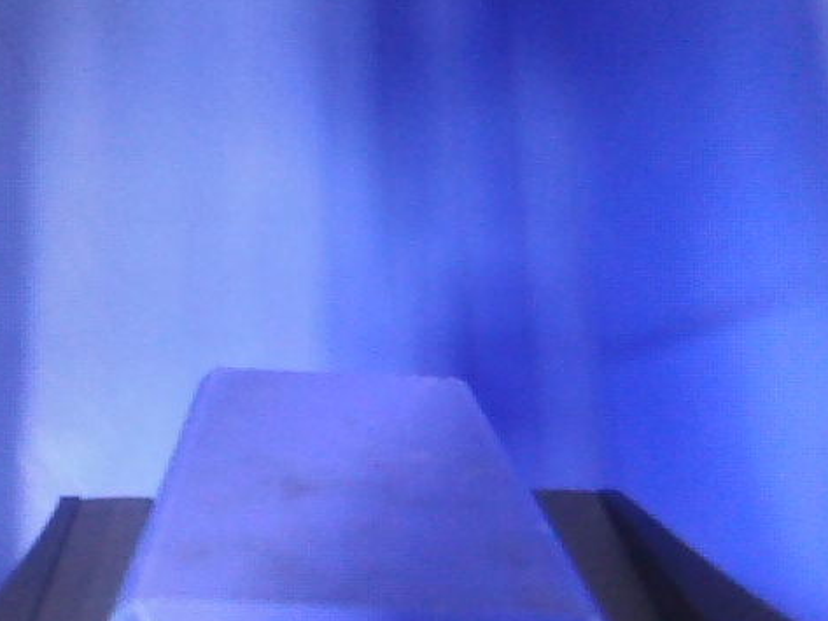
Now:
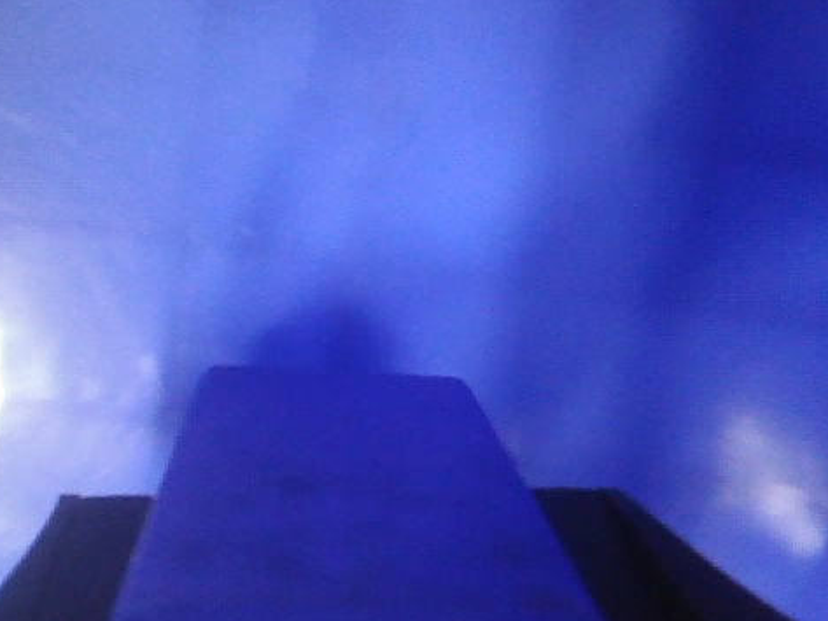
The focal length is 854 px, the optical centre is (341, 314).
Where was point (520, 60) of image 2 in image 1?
[307, 133]
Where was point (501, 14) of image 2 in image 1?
[296, 118]
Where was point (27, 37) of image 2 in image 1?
[120, 145]
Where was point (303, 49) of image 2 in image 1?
[224, 138]
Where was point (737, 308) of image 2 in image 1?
[413, 209]
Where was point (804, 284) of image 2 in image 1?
[436, 197]
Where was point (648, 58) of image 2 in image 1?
[355, 127]
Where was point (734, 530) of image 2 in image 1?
[434, 293]
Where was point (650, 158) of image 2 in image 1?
[365, 161]
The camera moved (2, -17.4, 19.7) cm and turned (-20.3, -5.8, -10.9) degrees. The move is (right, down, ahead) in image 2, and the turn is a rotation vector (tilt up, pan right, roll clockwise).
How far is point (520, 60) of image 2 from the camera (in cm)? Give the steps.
Match in image 1: (307, 133)
Lens distortion: small
With the camera's turn undone = (307, 133) rotated by (20.3, 5.8, 10.9) degrees = (468, -220)
Disparity in y = -220 − 60 = -280 px
Pixels from centre = -220 − 314 = -534 px
Depth = (focal length × move down − pixels from centre × move ahead) ÷ disparity = (854 × (-17.4) − (-534) × 19.7) ÷ (-280) = (-14859.6 − (-10519.8)) ÷ (-280) = -4339.8 ÷ (-280) = 15.5 cm
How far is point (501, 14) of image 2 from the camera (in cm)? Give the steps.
Match in image 1: (296, 118)
Lens distortion: small
With the camera's turn undone = (296, 118) rotated by (20.3, 5.8, 10.9) degrees = (459, -242)
Disparity in y = -242 − 14 = -256 px
Pixels from centre = -242 − 314 = -556 px
Depth = (focal length × move down − pixels from centre × move ahead) ÷ disparity = (854 × (-17.4) − (-556) × 19.7) ÷ (-256) = (-14859.6 − (-10953.2)) ÷ (-256) = -3906.4 ÷ (-256) = 15.3 cm
